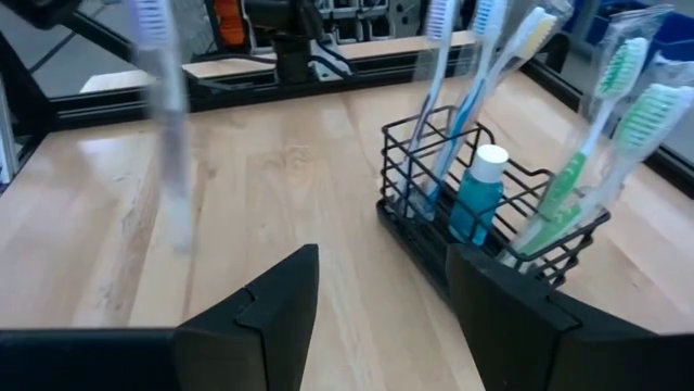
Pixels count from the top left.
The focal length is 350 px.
viewer distance to the spot at pixel (510, 249) ... 19 centimeters
depth to the spot at pixel (552, 318) ... 6 centimeters
the spot at pixel (385, 256) camera depth ... 31 centimeters
distance camera to the spot at pixel (448, 375) ... 24 centimeters
